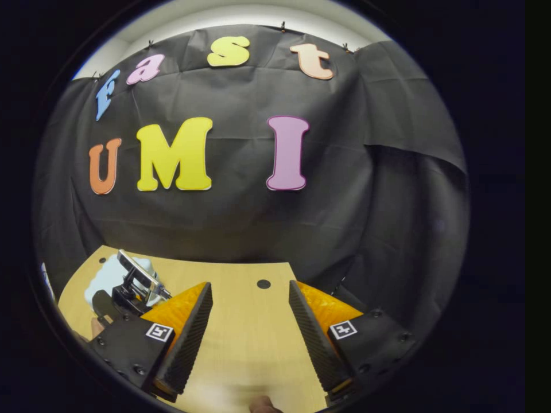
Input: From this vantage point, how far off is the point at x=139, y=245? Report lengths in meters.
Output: 0.721
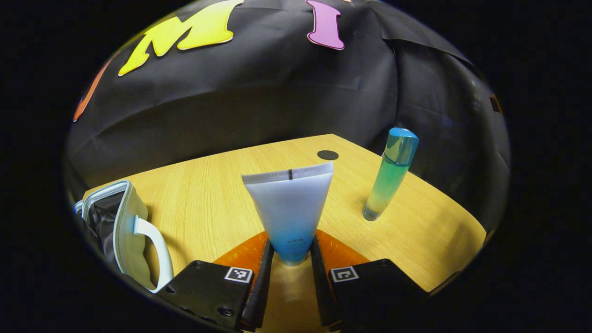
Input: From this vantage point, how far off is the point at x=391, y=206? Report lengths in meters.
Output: 0.202
